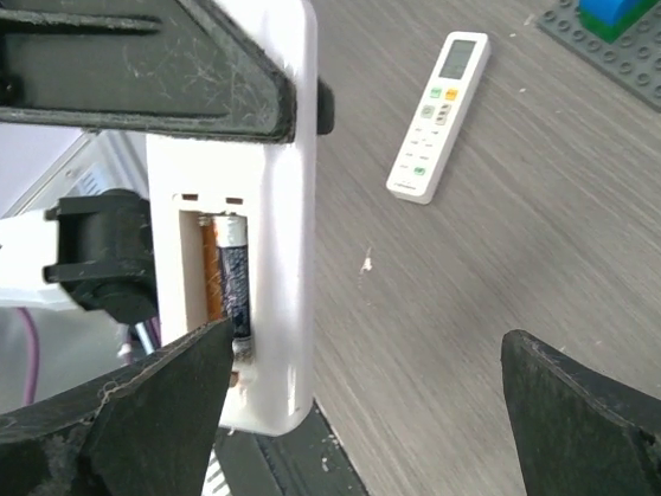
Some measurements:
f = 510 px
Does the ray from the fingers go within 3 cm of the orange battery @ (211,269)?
no
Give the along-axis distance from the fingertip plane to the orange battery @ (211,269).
about 1.9 cm
